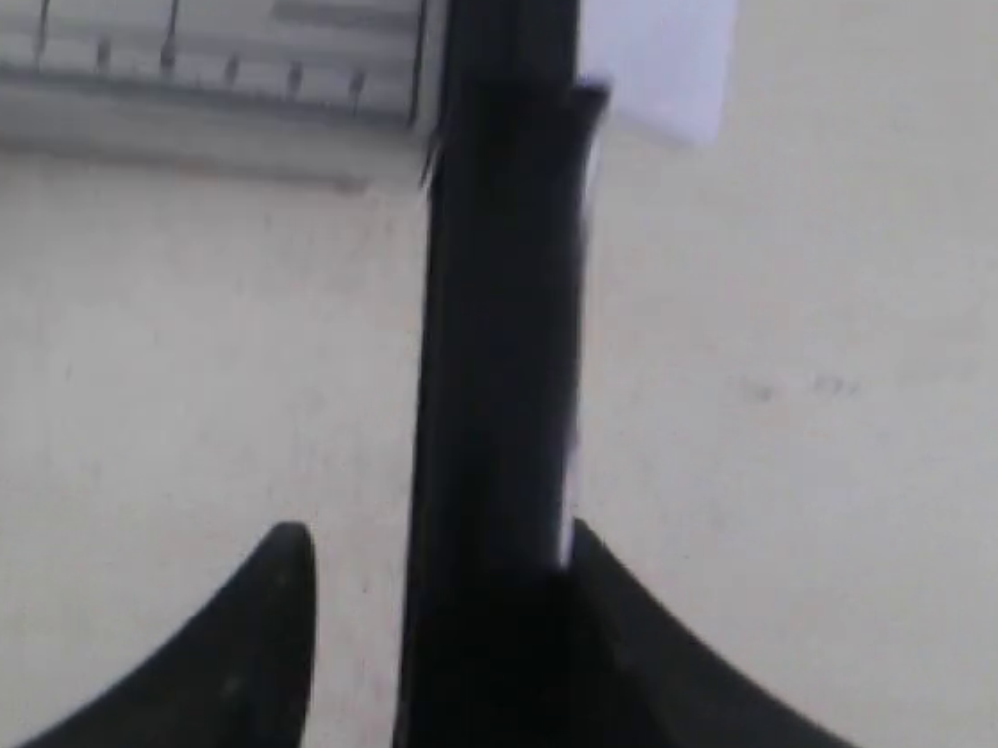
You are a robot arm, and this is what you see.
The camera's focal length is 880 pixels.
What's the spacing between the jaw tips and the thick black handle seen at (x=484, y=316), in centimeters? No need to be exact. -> About 5 centimeters.
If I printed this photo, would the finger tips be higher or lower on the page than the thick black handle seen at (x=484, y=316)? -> Lower.
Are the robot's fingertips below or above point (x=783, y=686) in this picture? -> Above.
